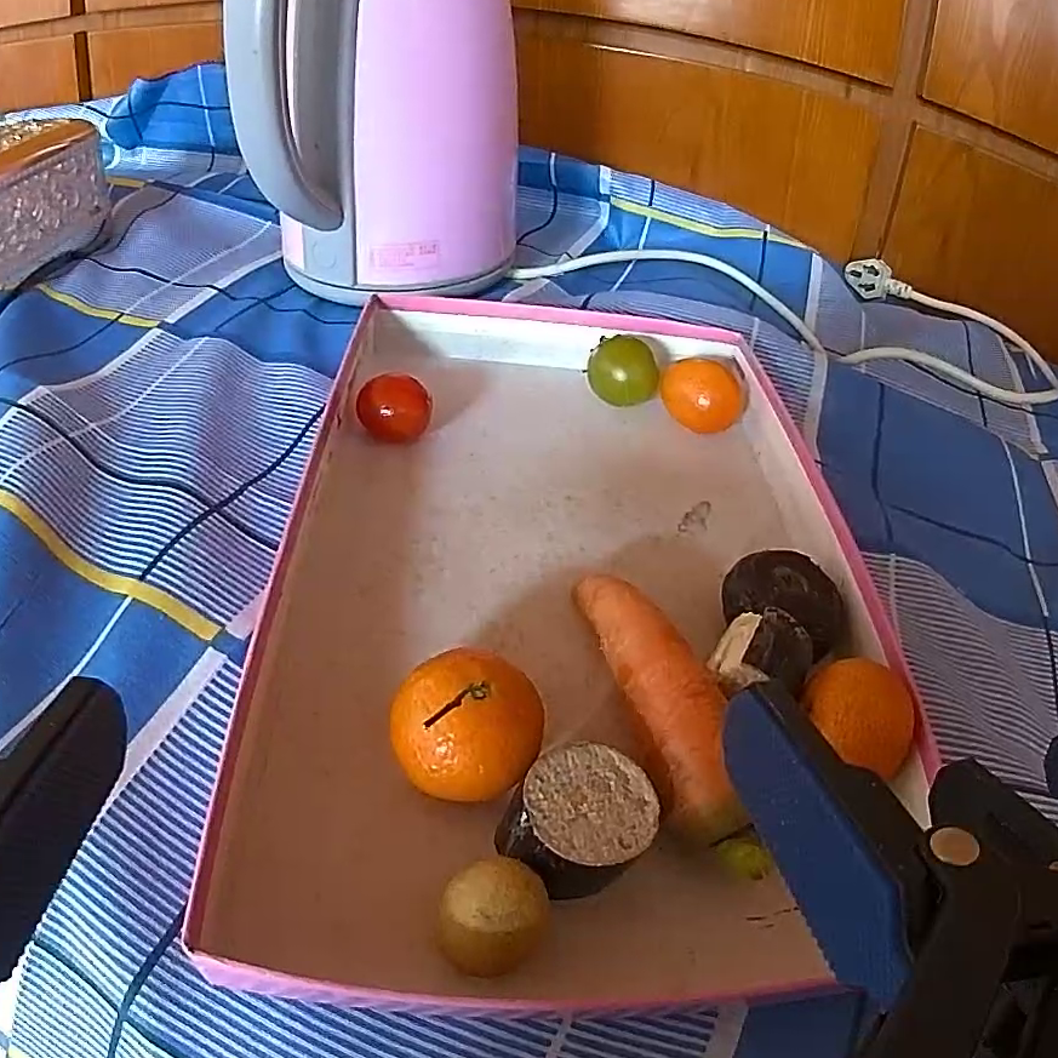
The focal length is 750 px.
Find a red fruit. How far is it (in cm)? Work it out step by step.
Position in the image: (395, 404)
Edge pixels: (354, 408), (433, 408)
Size in pixels = 433 - 354 = 79 px
Real size ≈ 3.2 cm
Depth = focal length · real size / size in pixels = 750 · 3.2 / 79 = 30.4 cm
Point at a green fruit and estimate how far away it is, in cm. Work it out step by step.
Position in the image: (621, 367)
Edge pixels: (585, 371), (659, 371)
Size in pixels = 659 - 585 = 74 px
Real size ≈ 3.4 cm
Depth = focal length · real size / size in pixels = 750 · 3.4 / 74 = 34.5 cm
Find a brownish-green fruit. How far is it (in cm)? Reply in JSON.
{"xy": [493, 915], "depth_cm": 14.0}
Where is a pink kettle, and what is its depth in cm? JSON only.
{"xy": [383, 69], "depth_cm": 33.1}
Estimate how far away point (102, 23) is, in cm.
62.4
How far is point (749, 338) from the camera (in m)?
0.38
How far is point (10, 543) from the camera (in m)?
0.24
